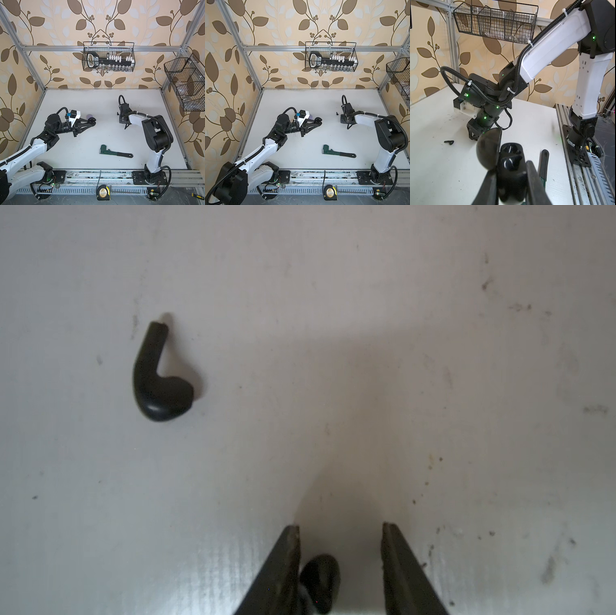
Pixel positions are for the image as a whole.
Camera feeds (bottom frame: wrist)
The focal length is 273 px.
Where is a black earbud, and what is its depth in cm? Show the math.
Position in the image: (321, 579)
Edge pixels: (307, 593), (339, 575)
Size in the image = sqrt((339 - 307)^2 + (593 - 575)^2) = 37 px
Physical size: about 1.2 cm
Depth = focal length * physical size / size in the image = 273 * 1.2 / 37 = 8.9 cm
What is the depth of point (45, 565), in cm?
9.4
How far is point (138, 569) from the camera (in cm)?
9.5
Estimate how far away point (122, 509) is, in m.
0.096
